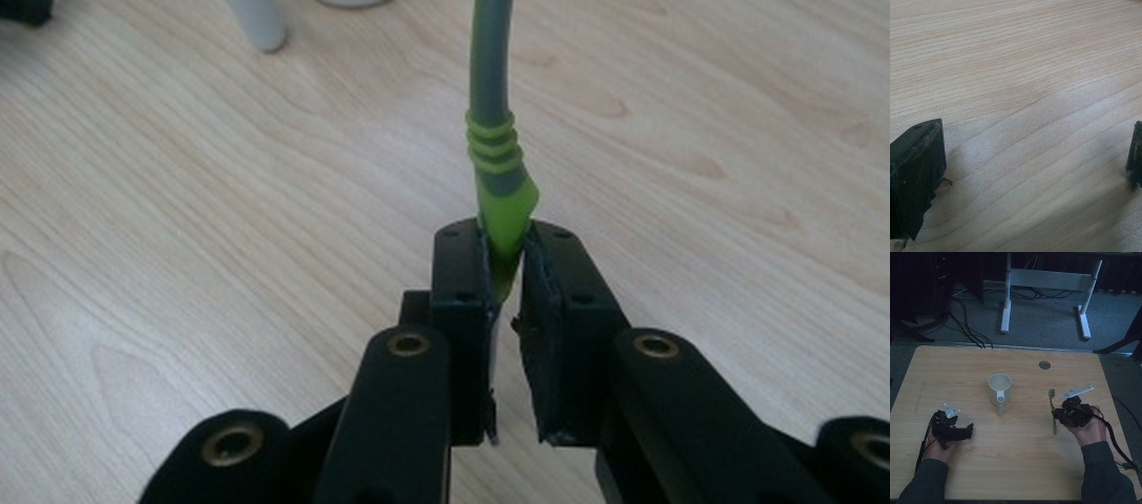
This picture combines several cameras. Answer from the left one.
- Looking at this photo, what's the depth of the toothbrush at 494,136?
Options: 27.0 centimeters | 8.8 centimeters | 47.4 centimeters | 15.4 centimeters
- 8.8 centimeters
- From this vantage point, how far off is pixel 50,76?
Options: 42.2 centimeters | 13.8 centimeters | 24.1 centimeters
- 24.1 centimeters
- What distance separates pixel 615,215 from the camera?
Options: 6.9 centimeters | 3.9 centimeters | 21.9 centimeters | 12.3 centimeters
- 21.9 centimeters
- Depth reading at pixel 504,488?
Options: 9.6 centimeters | 18.4 centimeters
- 18.4 centimeters
- So how far away from us is pixel 333,158 in this picture?
Options: 8.2 centimeters | 11.5 centimeters | 22.7 centimeters | 16.2 centimeters
- 22.7 centimeters
- How far is the toothbrush at 494,136 from pixel 575,167?
Options: 8.6 centimeters | 14.8 centimeters
- 14.8 centimeters
- Please determine how far apart pixel 333,158 and pixel 504,488 are.
Options: 15.0 centimeters | 9.3 centimeters
- 15.0 centimeters
- Pixel 575,167 and pixel 174,402: which is further from the camera?
Options: pixel 575,167 | pixel 174,402
- pixel 575,167
